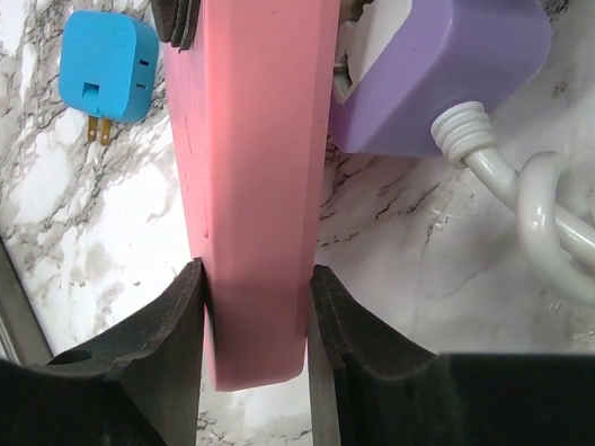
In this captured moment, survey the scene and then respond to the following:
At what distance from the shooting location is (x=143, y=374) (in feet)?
0.22

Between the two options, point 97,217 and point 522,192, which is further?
point 97,217

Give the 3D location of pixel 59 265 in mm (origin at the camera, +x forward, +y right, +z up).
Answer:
(302, -167, -30)

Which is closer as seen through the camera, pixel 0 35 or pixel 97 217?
pixel 97 217

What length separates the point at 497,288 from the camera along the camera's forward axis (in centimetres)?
16.8

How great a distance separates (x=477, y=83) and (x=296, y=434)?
18.4cm

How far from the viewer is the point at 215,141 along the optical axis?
101 mm

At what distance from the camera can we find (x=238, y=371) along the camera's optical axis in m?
0.14

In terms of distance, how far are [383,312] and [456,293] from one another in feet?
0.10

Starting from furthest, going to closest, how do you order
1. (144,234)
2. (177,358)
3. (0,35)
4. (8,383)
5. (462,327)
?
(0,35), (144,234), (462,327), (177,358), (8,383)

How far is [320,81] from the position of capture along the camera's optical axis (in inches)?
3.93

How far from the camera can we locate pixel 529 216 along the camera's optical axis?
97 mm

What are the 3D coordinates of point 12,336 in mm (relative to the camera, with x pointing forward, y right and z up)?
(300, -199, -79)

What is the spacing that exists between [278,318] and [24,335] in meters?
0.26

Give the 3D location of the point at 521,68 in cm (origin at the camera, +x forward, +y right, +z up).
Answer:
(9.6, 4.8, 3.4)

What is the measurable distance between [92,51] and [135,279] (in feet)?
0.44

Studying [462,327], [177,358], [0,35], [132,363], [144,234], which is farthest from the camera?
[0,35]

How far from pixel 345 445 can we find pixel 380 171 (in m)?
0.13

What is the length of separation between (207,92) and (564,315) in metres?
0.14

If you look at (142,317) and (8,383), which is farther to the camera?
(142,317)

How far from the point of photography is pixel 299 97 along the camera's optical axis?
0.10 m

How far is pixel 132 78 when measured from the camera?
232mm

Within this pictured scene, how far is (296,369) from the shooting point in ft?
0.47
